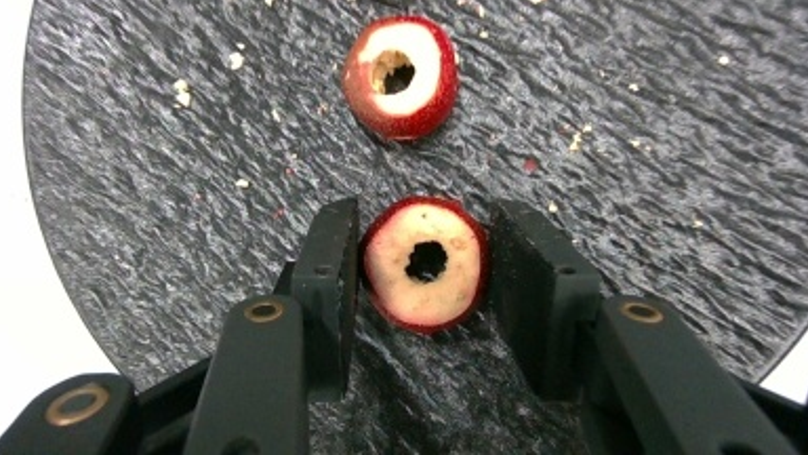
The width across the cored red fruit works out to 1 inch.
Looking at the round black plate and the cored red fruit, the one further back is the round black plate.
